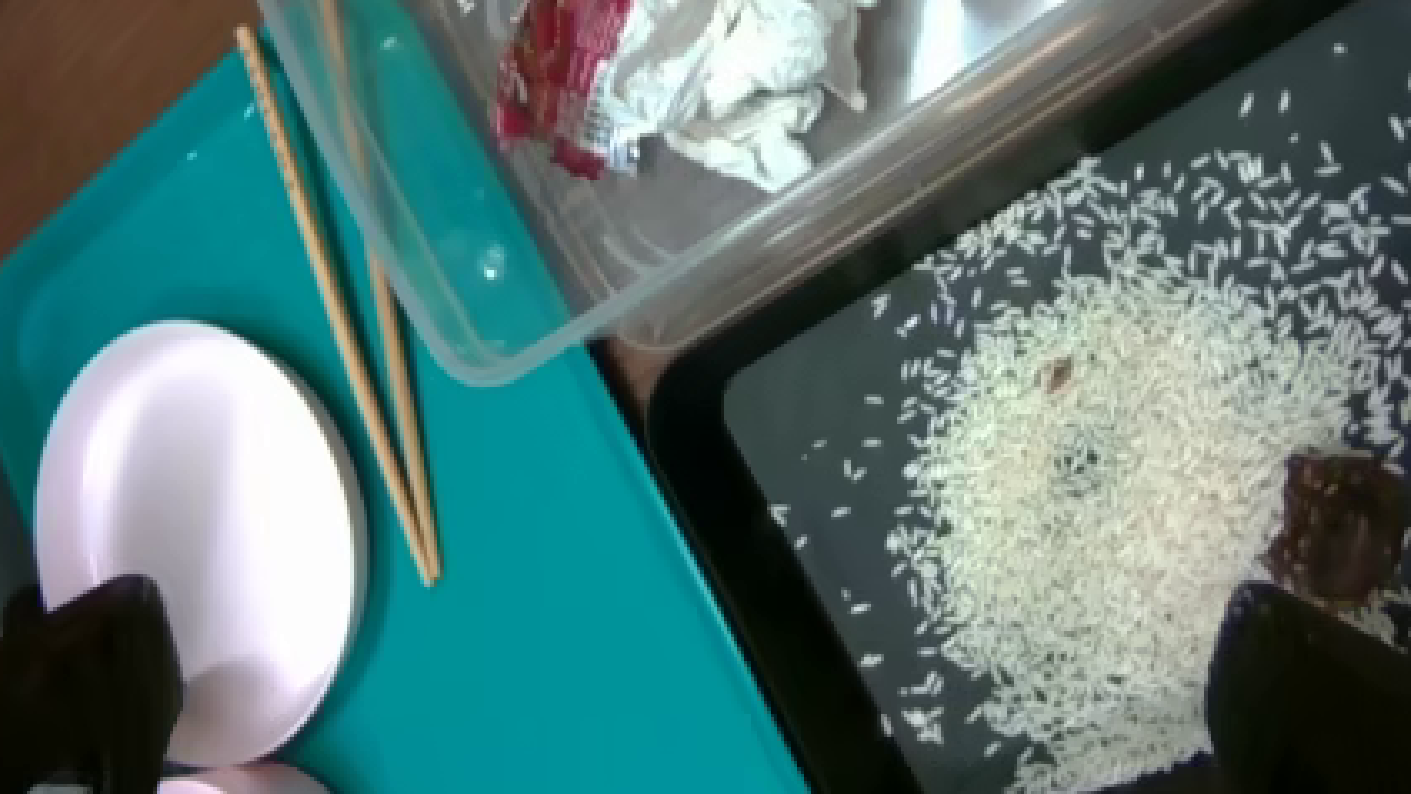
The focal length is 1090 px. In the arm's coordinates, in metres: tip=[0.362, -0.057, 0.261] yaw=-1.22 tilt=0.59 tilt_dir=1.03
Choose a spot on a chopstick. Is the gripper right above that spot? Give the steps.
Chopstick: pixel (291, 175)
Going straight down, the gripper lands at: (1015, 372)
Gap right in the picture ≈ -0.283 m
Gap up in the picture ≈ 0.067 m
Picture right, in the arm's axes = (cos(yaw), sin(yaw)) = (cos(-1.22), sin(-1.22)) = (0.344, -0.939)
Picture up, in the arm's axes = (-sin(yaw), cos(yaw)) = (0.939, 0.344)
Move = gap right × picture right + gap up × picture up = -0.283 × (0.344, -0.939) + 0.067 × (0.939, 0.344) = (-0.034, 0.289) m
New position = tip + move = (0.362, -0.057) + (-0.034, 0.289) = (0.328, 0.232) m
Distance to move = √((-0.034)² + 0.289²) = 0.291 m
Lined up (within 0.02 m)? 0.291 ≥ 0.02, so no
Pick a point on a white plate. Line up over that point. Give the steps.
White plate: pixel (198, 478)
Going straight down, the gripper lands at: (1015, 372)
Gap right in the picture ≈ -0.346 m
Gap up in the picture ≈ -0.064 m
Picture right, in the arm's axes = (cos(yaw), sin(yaw)) = (cos(-1.22), sin(-1.22)) = (0.344, -0.939)
Picture up, in the arm's axes = (-sin(yaw), cos(yaw)) = (0.939, 0.344)
Move = gap right × picture right + gap up × picture up = -0.346 × (0.344, -0.939) + (-0.064) × (0.939, 0.344) = (-0.179, 0.303) m
New position = tip + move = (0.362, -0.057) + (-0.179, 0.303) = (0.183, 0.246) m
Distance to move = √((-0.179)² + 0.303²) = 0.352 m
Lined up before moving (within 0.02 m)? 0.352 ≥ 0.02, so no
